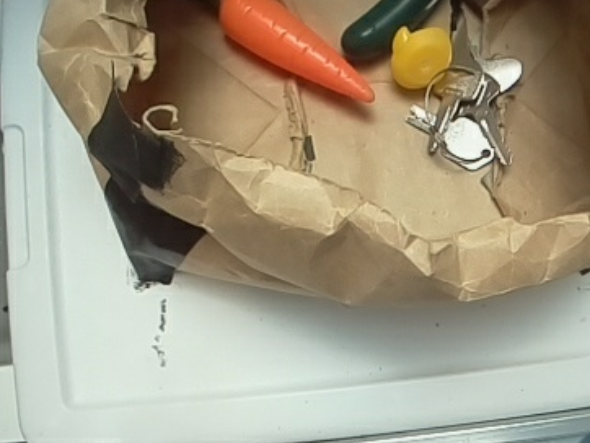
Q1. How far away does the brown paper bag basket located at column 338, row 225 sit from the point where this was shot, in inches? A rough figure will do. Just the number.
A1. 7

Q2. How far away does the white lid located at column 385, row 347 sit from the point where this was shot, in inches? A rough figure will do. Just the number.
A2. 12

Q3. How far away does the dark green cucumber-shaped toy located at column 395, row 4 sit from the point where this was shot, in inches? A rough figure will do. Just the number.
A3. 11

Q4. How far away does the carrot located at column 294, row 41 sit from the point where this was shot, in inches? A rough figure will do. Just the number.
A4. 11

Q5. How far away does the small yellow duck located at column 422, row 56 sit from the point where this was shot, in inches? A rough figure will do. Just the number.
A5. 11

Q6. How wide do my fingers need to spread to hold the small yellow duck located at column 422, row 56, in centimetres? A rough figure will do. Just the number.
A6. 3

